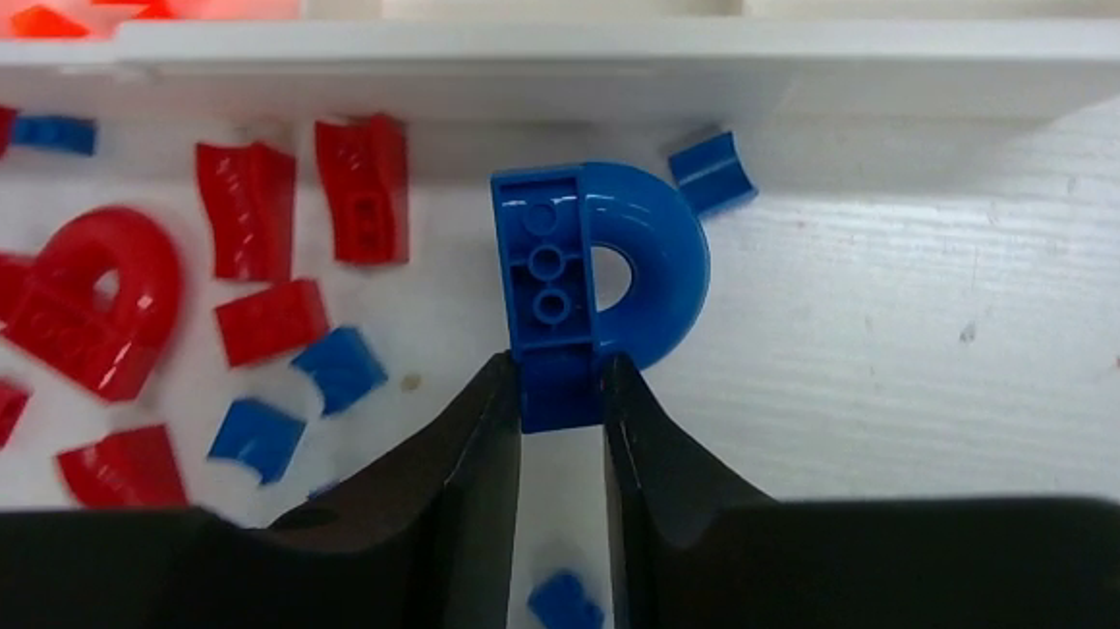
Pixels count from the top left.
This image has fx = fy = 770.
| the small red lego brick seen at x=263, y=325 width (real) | 0.015 meters |
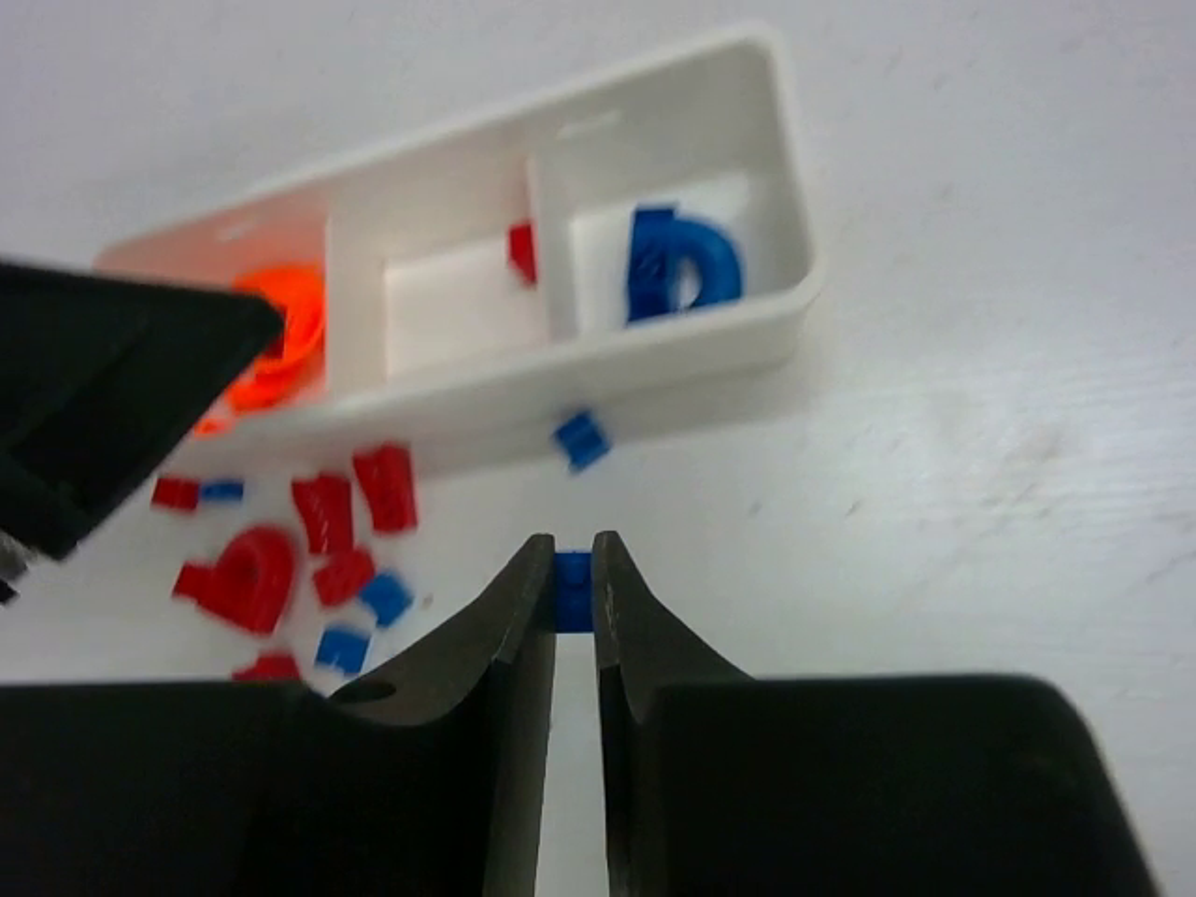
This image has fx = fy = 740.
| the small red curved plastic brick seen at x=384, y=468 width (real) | 0.019 meters |
